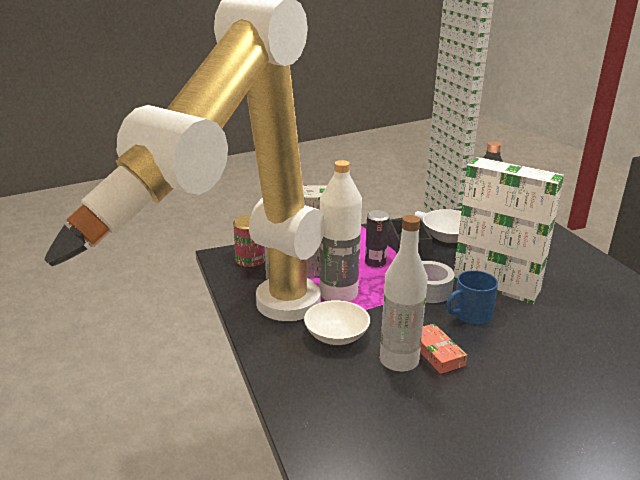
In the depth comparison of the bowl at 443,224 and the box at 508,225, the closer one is the box.
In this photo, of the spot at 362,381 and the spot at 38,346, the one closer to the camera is the spot at 362,381.
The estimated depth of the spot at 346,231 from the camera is 1.29 m.
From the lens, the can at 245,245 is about 1.48 m away.
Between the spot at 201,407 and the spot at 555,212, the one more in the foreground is the spot at 555,212.
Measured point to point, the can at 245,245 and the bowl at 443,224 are 0.56 m apart.
